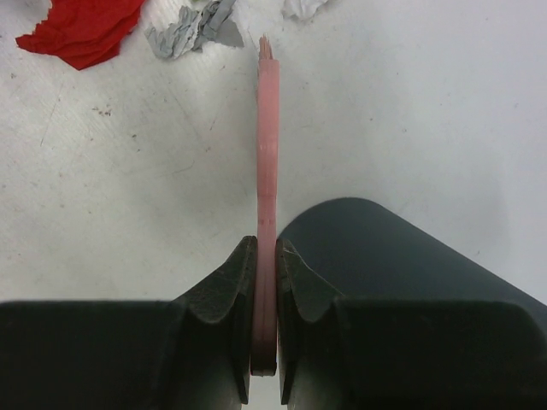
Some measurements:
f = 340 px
### Along the viewing direction, how far away is the spot at pixel (20, 350), in metres?
0.030

### The paper scraps at pixel (192, 29) and the pink brush at pixel (268, 137): distance, in metres?
0.142

### Checking: how far is the red scrap at pixel (82, 29) from my camera right now, in metres?
0.207

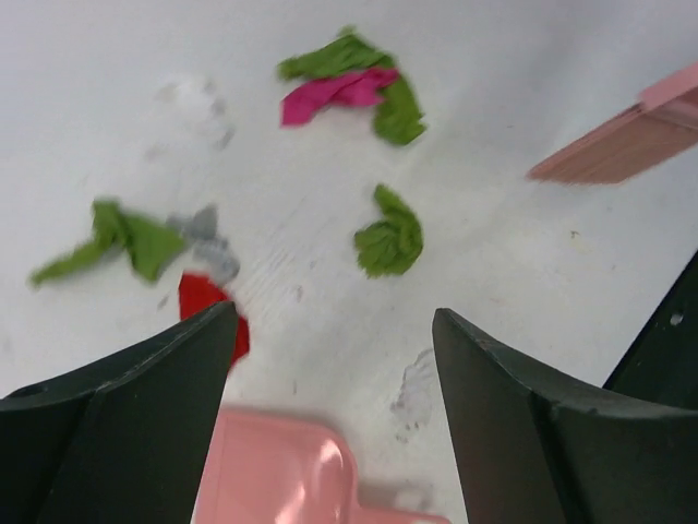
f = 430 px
### Along the viewing direction, how far away is the spot at pixel (606, 129), in metres?
0.207

### The green strip at pixel (125, 241) and the spot at pixel (104, 355): distance, in metres?
0.094

### Checking: how far is the green strip at pixel (125, 241) from my camera right now, in metres?
0.344

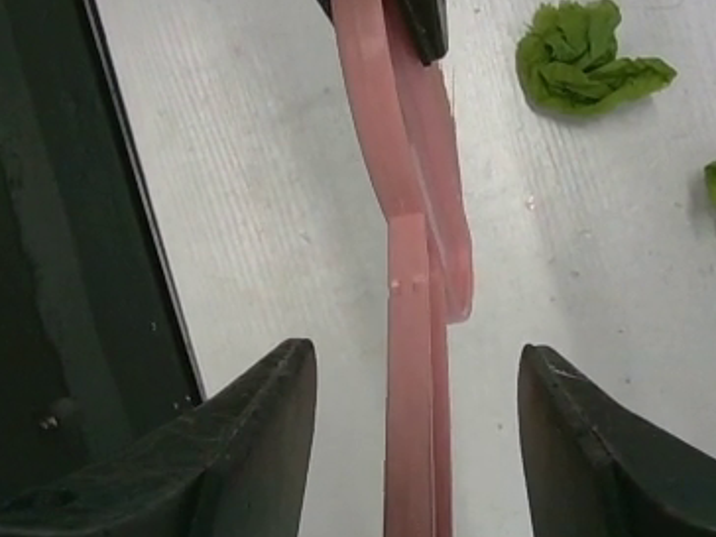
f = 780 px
### Along the viewing direction, how far away is the spot at pixel (567, 345), in metres?
0.398

### The spot at pixel (547, 335) and the spot at pixel (274, 421): distance, in metres?
0.309

### Checking: how far is the spot at pixel (274, 421) from my camera right now, in metres?
0.112

